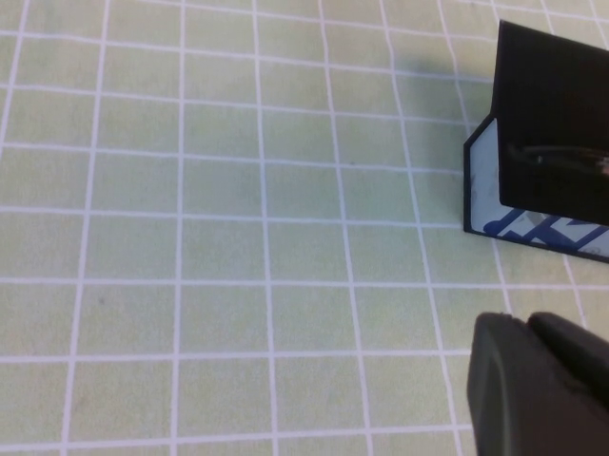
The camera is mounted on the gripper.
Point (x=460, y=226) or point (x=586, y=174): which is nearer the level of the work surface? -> point (x=460, y=226)
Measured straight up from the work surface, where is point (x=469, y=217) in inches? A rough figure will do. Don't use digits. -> zero inches
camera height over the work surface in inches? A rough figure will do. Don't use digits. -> twelve inches
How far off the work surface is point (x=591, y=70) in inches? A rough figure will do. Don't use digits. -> two inches
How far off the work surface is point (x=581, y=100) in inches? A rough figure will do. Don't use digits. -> two inches
